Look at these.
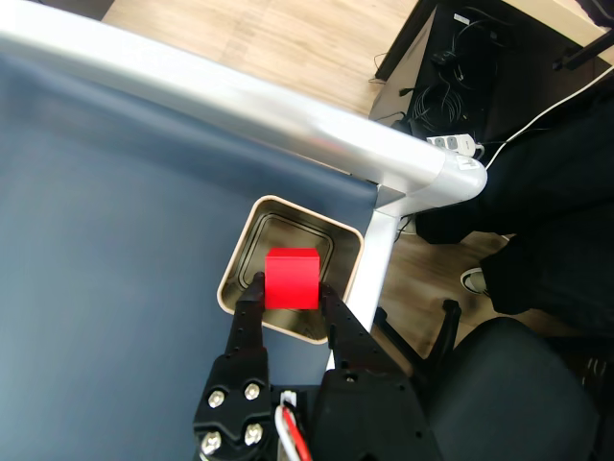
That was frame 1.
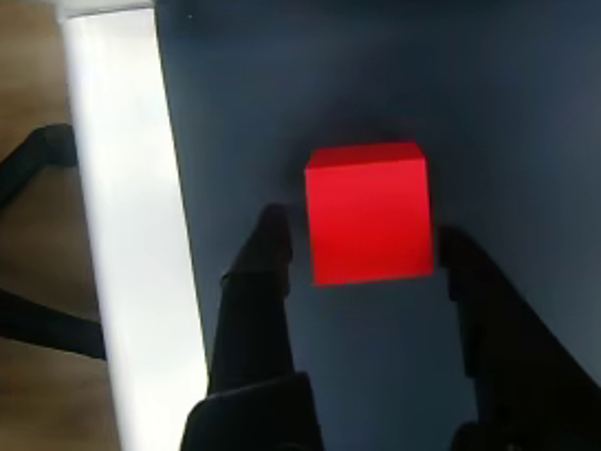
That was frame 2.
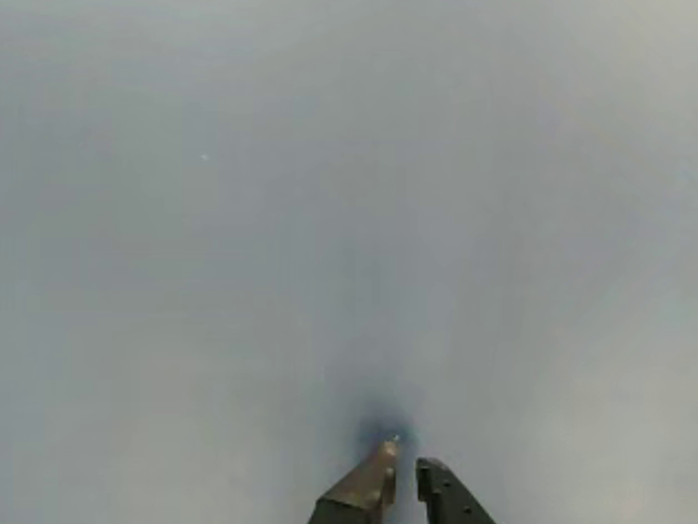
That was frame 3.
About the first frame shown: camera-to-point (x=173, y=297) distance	0.23 m
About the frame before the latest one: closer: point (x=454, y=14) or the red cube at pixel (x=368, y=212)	The red cube at pixel (x=368, y=212)
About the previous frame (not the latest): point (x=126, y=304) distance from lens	0.19 m
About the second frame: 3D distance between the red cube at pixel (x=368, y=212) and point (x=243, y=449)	0.07 m
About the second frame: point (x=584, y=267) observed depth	0.18 m
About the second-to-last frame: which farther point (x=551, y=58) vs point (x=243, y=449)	Point (x=551, y=58)
